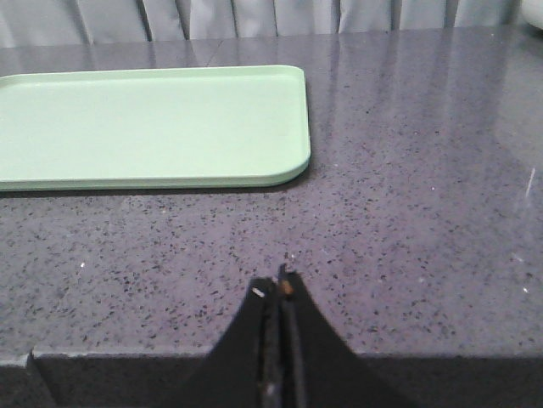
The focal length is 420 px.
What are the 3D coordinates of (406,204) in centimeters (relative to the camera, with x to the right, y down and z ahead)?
(8.7, 0.6, 26.4)

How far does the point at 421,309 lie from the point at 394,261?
34 mm

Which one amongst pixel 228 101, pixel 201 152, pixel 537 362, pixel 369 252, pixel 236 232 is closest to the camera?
pixel 537 362

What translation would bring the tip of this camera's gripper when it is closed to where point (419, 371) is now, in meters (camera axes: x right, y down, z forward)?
(0.060, 0.042, 0.059)

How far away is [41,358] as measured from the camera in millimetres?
181

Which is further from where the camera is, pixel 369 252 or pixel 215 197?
pixel 215 197

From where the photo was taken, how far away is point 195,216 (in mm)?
265

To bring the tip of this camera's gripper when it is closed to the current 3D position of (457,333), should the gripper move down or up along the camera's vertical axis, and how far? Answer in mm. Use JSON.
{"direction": "down", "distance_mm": 27}

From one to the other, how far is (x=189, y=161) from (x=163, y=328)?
0.531 ft

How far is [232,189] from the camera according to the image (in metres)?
0.290

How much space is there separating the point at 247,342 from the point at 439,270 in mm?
160

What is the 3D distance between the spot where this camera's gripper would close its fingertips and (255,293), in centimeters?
1.9

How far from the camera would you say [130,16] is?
0.718 metres

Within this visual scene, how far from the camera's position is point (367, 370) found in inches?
2.79

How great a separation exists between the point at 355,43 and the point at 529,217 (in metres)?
0.461

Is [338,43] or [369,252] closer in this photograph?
[369,252]

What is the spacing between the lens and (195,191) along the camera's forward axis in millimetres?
290

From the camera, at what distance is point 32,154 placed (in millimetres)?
346

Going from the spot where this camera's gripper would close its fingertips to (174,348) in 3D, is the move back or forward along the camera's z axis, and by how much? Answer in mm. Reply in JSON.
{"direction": "forward", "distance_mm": 64}

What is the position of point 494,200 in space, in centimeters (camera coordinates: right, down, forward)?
(14.0, 0.4, 26.3)

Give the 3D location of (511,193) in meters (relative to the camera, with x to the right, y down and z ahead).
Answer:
(0.154, -0.001, 0.268)

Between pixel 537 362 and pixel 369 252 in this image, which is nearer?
pixel 537 362

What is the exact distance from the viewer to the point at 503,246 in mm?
225

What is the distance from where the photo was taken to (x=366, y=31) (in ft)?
2.304

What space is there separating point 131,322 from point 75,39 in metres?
0.700

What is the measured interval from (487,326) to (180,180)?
7.67 inches

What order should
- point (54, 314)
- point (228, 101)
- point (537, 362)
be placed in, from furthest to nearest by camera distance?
point (228, 101), point (54, 314), point (537, 362)
